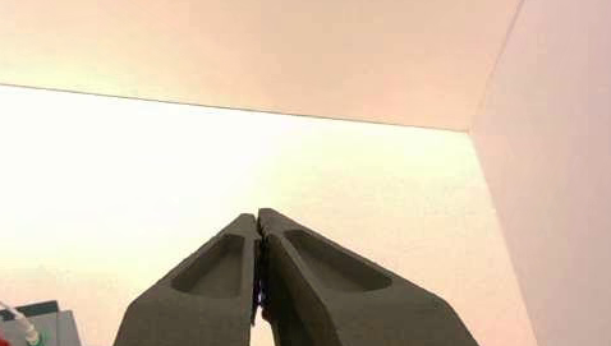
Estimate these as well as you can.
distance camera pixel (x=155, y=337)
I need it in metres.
0.073 m
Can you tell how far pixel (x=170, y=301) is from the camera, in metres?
0.083 m
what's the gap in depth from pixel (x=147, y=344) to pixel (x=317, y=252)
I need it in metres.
0.039 m
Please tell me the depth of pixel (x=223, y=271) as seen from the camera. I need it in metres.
0.098 m
